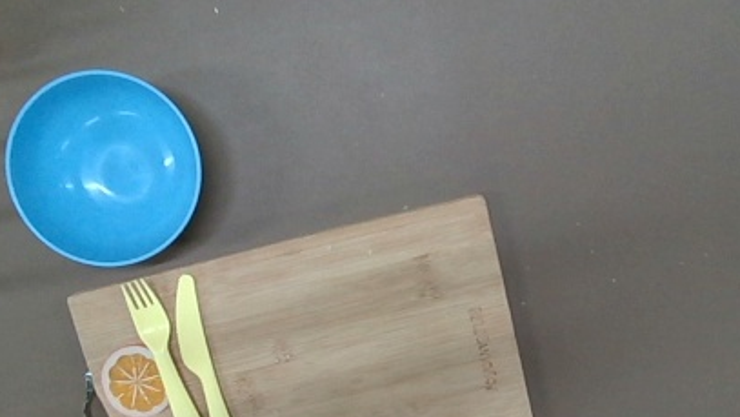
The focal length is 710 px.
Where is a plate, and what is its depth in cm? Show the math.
Location: (104, 168)
Opposite edges: (6, 167), (200, 167)
Span in the image = 200 - 6 = 194 px
Actual span ~ 13.2 cm
Depth = focal length * actual span / span in the image = 710 * 13.2 / 194 = 48.3 cm
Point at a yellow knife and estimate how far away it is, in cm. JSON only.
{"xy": [188, 323], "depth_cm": 53.6}
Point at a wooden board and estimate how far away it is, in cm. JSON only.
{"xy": [362, 341], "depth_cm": 54.4}
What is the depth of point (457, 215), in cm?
53.2
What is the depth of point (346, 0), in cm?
51.9
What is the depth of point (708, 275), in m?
0.556
